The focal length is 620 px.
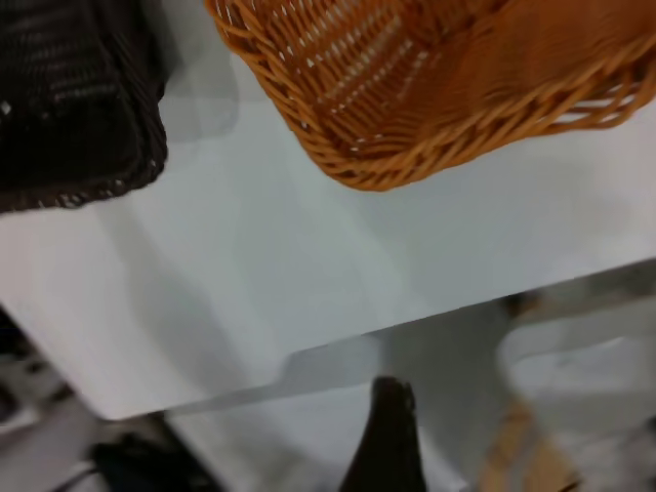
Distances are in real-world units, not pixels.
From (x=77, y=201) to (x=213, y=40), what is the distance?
0.14m

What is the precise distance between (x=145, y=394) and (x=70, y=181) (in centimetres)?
43.0

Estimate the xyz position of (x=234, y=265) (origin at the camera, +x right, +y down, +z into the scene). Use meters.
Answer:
(-0.074, 0.012, 0.524)

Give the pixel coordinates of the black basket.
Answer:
(72, 101)

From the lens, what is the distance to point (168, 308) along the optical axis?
62.2cm

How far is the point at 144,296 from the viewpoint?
637mm

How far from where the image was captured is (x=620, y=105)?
20.7 centimetres

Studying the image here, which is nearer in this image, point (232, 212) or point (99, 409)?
point (232, 212)

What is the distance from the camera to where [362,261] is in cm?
43.7

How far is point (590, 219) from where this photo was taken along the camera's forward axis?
32.7cm

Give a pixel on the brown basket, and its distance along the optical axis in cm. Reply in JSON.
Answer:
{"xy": [431, 92], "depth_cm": 29.9}

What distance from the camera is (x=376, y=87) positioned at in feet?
1.01

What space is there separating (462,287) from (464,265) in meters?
0.02

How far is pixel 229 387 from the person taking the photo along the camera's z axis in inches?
25.51

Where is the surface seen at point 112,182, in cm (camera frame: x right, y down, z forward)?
(-13.5, -4.4, 40.2)

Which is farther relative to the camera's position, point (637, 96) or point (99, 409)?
point (99, 409)

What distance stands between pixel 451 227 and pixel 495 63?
12.3cm

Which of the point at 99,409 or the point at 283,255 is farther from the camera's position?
the point at 99,409

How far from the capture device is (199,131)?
1.499 ft
